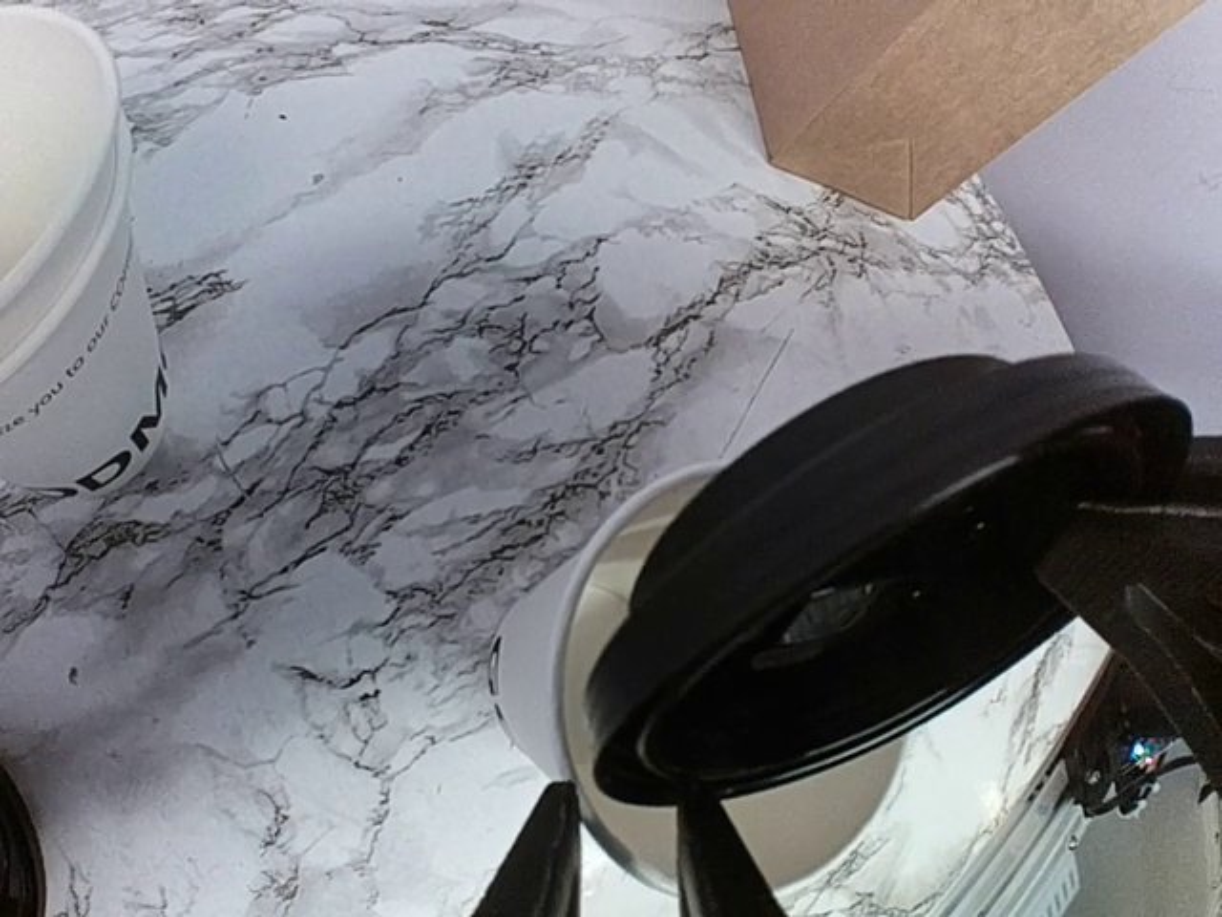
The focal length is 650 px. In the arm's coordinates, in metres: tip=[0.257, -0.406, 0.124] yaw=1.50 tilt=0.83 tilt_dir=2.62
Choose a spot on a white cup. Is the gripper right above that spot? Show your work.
White cup: at (83, 367)
Spot straight below the gripper: (475, 732)
Offset right in the picture ≈ -0.106 m
Offset up in the picture ≈ 0.074 m
Picture right, in the arm's axes = (cos(yaw), sin(yaw)) = (cos(1.50), sin(1.50)) = (0.071, 0.997)
Picture up, in the arm's axes = (-sin(yaw), cos(yaw)) = (-0.997, 0.071)
Move = offset right × picture right + offset up × picture up = -0.106 × (0.071, 0.997) + 0.074 × (-0.997, 0.071) = (-0.081, -0.100) m
New position = tip + move = (0.257, -0.406) + (-0.081, -0.100) = (0.176, -0.506) m
Length of the move = √((-0.081)² + (-0.100)²) = 0.129 m
Lined up (within 0.02 m)? 0.129 ≥ 0.02, so no
